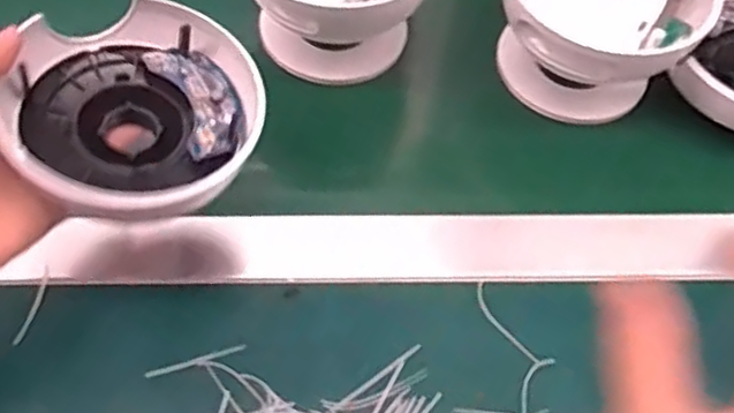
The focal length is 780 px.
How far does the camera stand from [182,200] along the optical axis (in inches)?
12.68

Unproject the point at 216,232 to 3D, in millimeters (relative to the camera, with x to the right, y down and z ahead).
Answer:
(-89, 16, 446)

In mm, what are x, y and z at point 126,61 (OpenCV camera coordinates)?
(-121, -71, 380)

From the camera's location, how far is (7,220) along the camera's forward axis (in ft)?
1.02

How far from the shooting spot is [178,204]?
0.32m

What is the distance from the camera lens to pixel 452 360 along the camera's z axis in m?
0.42

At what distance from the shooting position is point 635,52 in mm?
429

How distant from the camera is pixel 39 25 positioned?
0.35 meters

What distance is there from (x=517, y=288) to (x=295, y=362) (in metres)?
0.13

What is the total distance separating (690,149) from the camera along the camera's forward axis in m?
0.51

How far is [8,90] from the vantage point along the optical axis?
1.094 feet

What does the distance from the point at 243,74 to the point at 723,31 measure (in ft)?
1.05

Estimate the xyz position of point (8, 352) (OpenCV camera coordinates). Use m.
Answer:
(-0.177, 0.072, 0.366)

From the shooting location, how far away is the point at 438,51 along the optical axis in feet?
3.17
